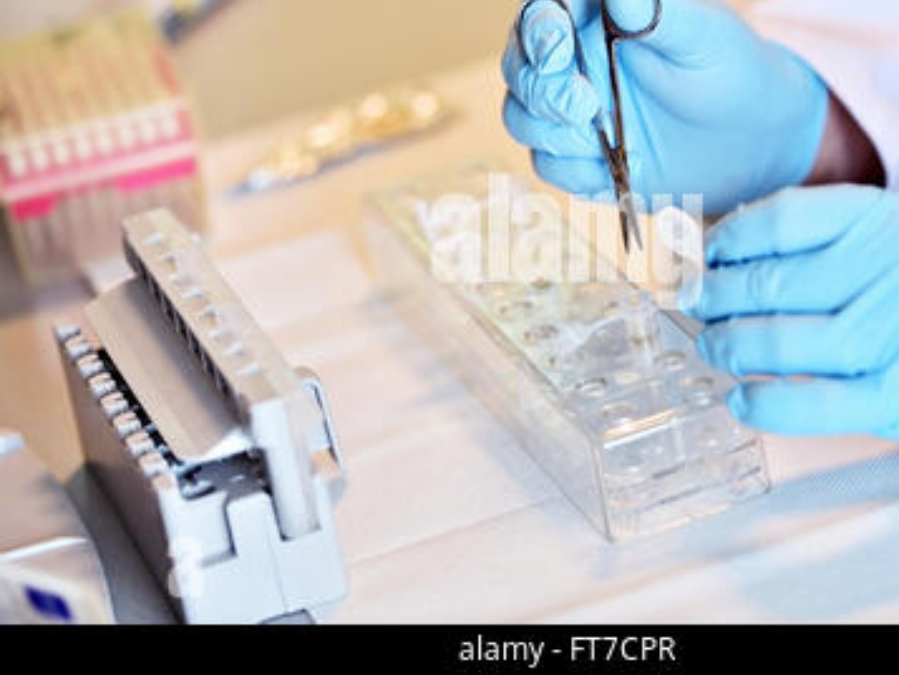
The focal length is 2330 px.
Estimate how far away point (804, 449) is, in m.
0.93
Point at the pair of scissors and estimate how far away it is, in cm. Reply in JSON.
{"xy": [615, 86], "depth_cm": 93.5}
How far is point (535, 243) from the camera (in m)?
0.99
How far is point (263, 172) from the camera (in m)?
1.18
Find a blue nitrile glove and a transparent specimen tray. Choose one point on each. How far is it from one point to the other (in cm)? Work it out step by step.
Blue nitrile glove: at (882, 318), depth ≈ 87.9 cm
Transparent specimen tray: at (562, 356), depth ≈ 91.6 cm
Difference in the image plane ≈ 12.2 cm
Depth difference = 91.6 − 87.9 = 3.7 cm
Total distance = √(difference in the image plane² + depth difference²) = √(12.2² + 3.7²) = 12.7 cm
